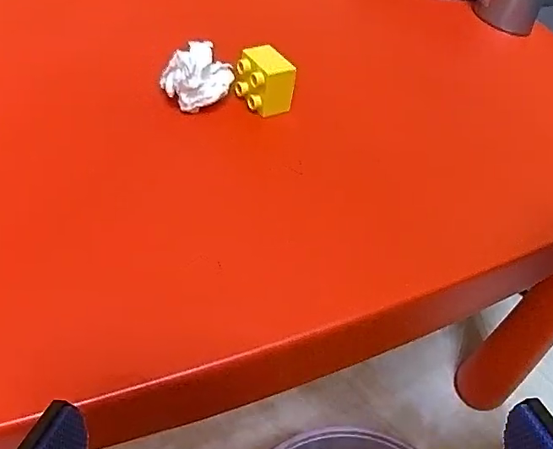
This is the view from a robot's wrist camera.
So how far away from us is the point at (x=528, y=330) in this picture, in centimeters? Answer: 57.3
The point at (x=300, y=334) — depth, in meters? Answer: 0.209
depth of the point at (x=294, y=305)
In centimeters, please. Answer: 21.9
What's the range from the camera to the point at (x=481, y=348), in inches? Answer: 26.2
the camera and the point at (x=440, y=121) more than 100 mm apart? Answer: yes
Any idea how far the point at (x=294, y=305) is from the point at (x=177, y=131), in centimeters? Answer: 13.0
